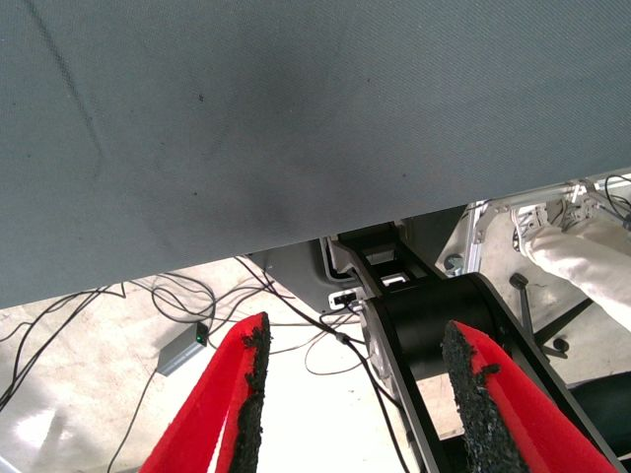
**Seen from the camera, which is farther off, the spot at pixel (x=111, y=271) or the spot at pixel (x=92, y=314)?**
the spot at pixel (x=92, y=314)

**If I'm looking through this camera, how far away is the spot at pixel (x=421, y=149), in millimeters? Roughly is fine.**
193 mm

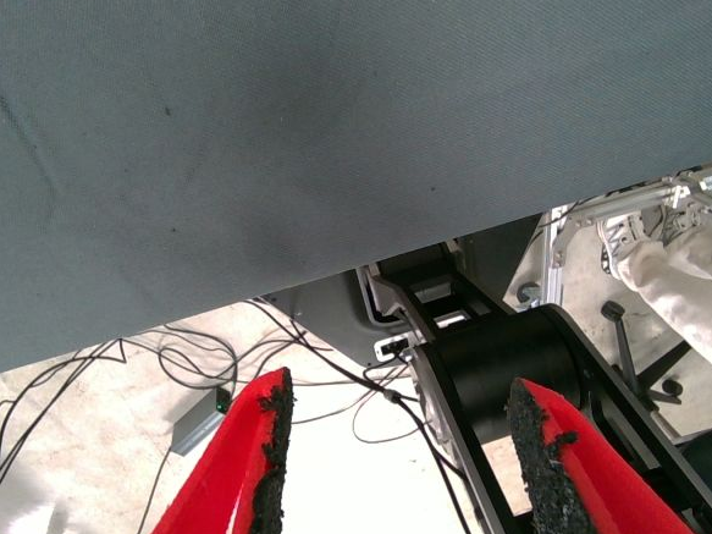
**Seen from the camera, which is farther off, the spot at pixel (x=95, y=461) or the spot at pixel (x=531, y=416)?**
the spot at pixel (x=95, y=461)

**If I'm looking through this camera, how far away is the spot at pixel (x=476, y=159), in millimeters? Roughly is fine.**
196 mm

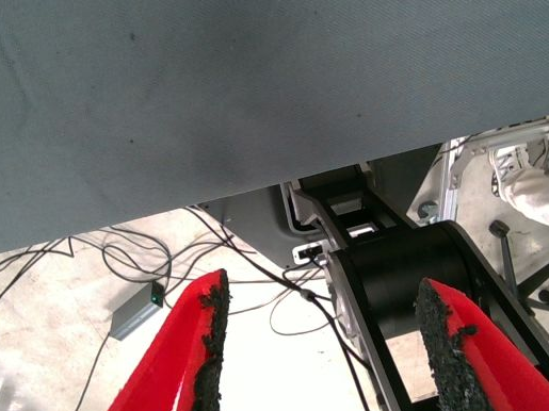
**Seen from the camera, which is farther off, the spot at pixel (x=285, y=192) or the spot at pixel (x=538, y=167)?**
the spot at pixel (x=538, y=167)

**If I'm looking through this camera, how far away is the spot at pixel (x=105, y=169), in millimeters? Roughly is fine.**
187 mm

